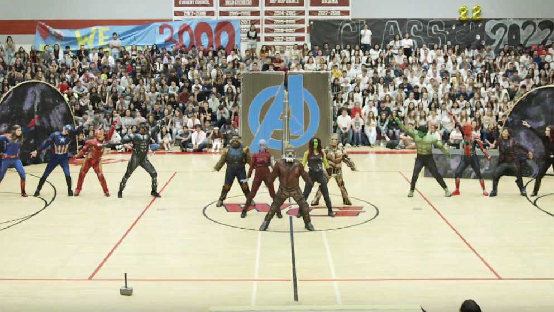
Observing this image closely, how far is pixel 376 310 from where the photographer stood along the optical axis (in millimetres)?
7102

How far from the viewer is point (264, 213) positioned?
48.3 ft

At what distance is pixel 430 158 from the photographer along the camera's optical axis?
16.0 m

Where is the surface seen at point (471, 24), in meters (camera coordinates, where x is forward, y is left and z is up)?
(29.42, -8.98, 6.07)

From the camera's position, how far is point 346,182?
18281mm

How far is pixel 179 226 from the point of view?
13.8 metres

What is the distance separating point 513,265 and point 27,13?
28.8 meters

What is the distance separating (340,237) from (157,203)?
5.28 metres

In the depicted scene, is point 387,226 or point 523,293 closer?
point 523,293

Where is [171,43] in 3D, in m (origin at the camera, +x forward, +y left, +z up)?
(29.77, 4.94, 5.23)

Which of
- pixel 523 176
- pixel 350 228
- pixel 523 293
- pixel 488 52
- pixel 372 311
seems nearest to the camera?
pixel 372 311

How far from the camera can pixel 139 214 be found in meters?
14.7

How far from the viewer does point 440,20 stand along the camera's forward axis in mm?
29422

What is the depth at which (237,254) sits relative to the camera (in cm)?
1173

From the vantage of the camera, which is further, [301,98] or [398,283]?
[301,98]

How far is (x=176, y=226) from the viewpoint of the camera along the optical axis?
1376cm

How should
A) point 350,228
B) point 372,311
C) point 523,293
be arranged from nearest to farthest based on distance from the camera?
point 372,311
point 523,293
point 350,228

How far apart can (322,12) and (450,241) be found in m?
19.8

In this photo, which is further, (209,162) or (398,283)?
(209,162)

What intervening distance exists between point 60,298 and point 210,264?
2642 millimetres

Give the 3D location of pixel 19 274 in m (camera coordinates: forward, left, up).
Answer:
(10.67, 4.32, -1.99)

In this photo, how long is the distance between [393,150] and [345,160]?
954 cm

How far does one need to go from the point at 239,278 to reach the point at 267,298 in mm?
1028
